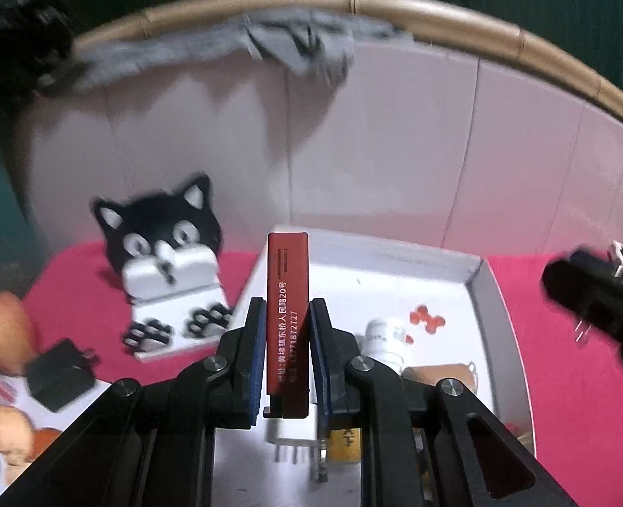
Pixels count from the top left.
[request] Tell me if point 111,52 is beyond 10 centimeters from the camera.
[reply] Yes
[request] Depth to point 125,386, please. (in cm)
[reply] The camera is 6.0 centimeters from point 125,386.
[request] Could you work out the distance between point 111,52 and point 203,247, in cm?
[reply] My estimate is 23.6 centimeters.
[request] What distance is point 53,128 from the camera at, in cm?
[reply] I'd say 23.1 centimeters.
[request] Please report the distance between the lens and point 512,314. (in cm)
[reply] Approximately 29.0 centimeters.
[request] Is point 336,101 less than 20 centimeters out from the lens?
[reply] No
